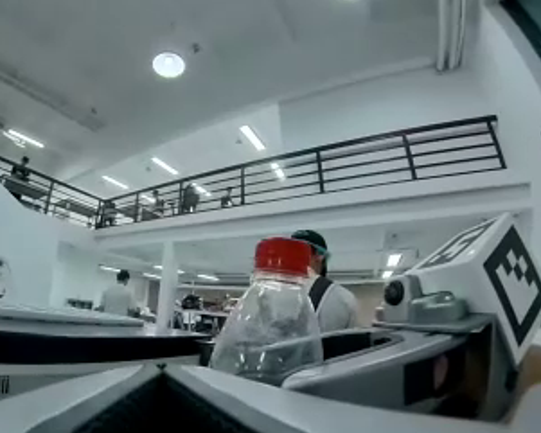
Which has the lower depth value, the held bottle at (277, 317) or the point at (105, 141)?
the held bottle at (277, 317)
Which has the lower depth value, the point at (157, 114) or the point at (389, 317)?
the point at (389, 317)
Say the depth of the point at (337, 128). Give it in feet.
15.5 ft
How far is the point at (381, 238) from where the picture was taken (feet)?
14.5 ft
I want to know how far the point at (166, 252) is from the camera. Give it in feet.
15.6 ft
